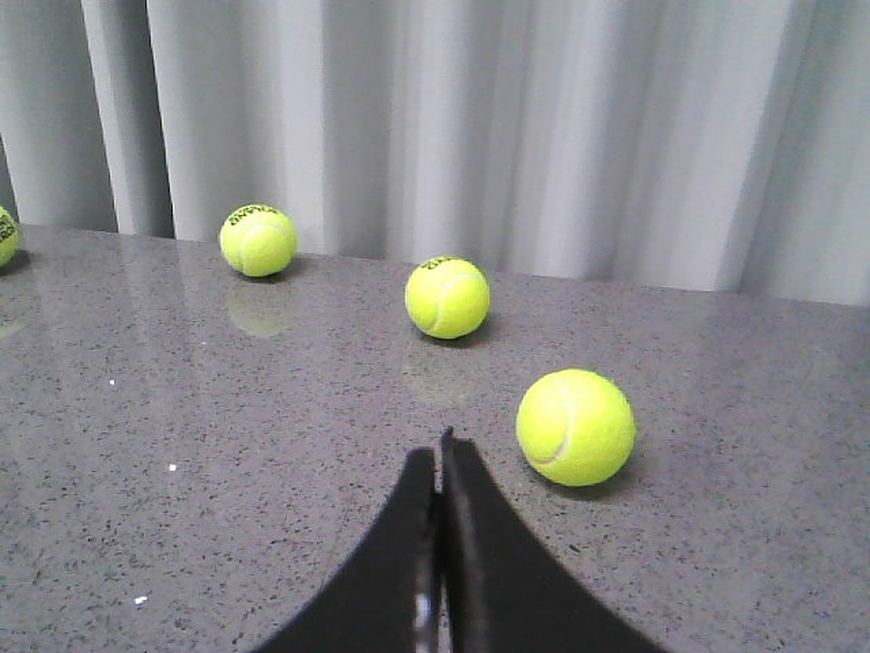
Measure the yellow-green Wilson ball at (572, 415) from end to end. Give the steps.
Real span ≈ 6.5 cm
Edge pixels: (561, 370), (590, 485)
Span in the image = √((590 − 561)² + (485 − 370)²) = 119 px
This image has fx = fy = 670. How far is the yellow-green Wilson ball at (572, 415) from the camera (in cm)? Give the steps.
Depth = focal length × real span ÷ span in the image = 670 × 6.5 ÷ 119 = 36.6 cm
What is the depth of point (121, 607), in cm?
30.6
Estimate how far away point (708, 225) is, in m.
0.65
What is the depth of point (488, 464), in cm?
40.9
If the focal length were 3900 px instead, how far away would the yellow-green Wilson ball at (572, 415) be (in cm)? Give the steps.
Depth = focal length × real span ÷ span in the image = 3900 × 6.5 ÷ 119 = 213.0 cm
